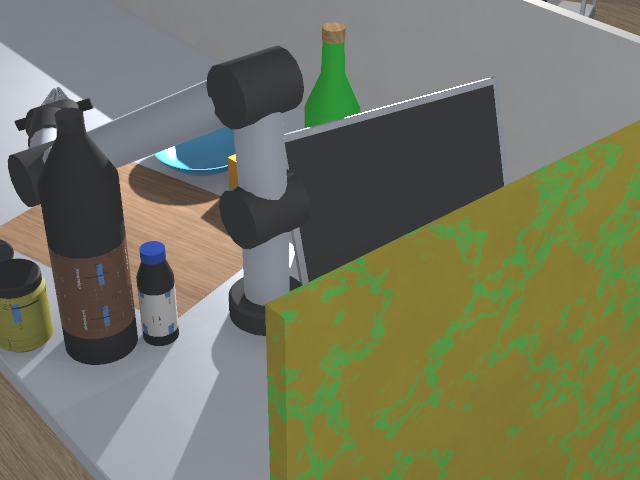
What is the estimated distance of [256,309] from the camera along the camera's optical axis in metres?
1.248

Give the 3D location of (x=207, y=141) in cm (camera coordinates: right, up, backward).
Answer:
(-18.3, 16.0, -165.3)

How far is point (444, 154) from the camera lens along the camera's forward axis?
4.505 ft

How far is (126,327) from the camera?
1209 mm

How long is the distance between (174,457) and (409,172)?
0.497 meters

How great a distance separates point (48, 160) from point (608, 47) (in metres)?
0.737

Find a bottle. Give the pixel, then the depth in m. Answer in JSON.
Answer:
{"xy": [157, 295], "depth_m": 1.200}

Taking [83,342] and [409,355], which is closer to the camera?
[409,355]

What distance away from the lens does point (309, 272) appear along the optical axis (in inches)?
51.31

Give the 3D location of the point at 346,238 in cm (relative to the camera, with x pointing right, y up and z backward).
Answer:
(3.4, 0.2, -132.1)

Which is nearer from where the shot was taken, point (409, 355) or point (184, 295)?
point (409, 355)

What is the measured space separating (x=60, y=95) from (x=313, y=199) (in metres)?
0.484

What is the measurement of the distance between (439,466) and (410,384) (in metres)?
0.124

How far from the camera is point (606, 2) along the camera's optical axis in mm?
4243

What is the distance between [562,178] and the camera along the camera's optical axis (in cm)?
77.1

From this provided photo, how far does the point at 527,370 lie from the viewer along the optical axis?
87.4 centimetres

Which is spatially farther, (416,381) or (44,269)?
(44,269)

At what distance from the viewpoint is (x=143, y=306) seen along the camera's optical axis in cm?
121.5
